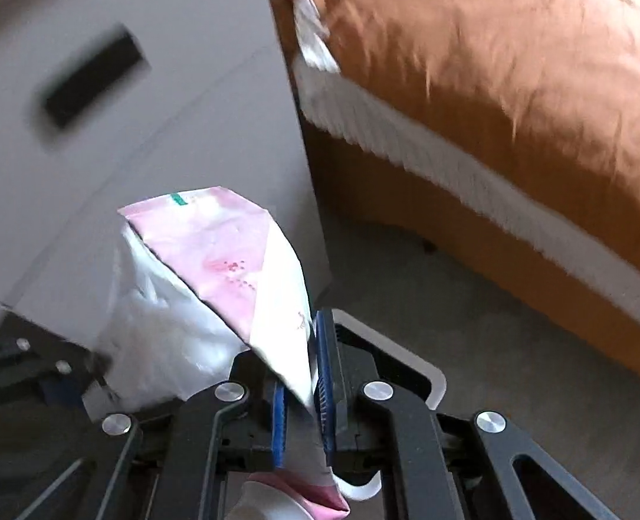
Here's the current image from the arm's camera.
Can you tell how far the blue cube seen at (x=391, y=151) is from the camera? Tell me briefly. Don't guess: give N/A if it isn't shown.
N/A
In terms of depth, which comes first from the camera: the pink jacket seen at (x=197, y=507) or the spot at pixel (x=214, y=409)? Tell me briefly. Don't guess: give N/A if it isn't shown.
N/A
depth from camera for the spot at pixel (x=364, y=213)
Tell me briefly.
Around 711 millimetres.
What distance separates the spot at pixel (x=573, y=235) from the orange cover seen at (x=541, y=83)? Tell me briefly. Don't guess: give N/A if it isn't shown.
I'd say 193 millimetres.
